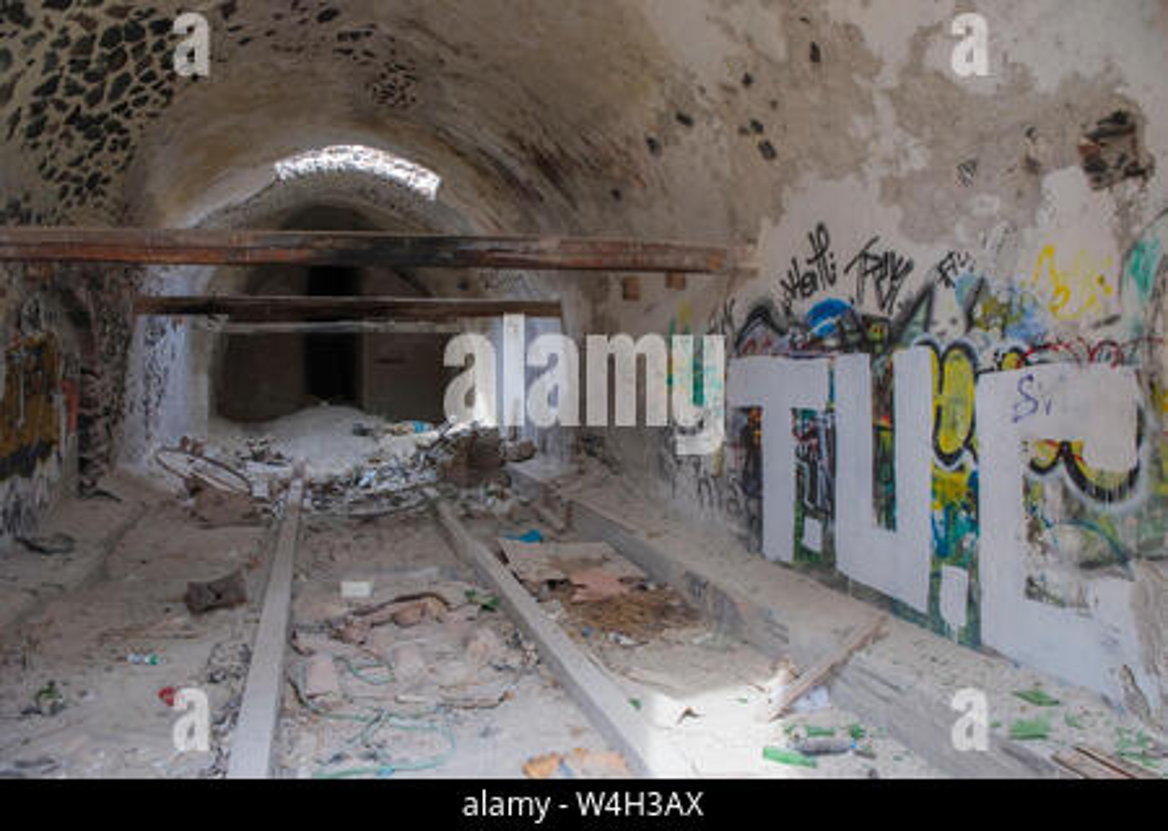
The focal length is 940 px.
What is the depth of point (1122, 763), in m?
3.90
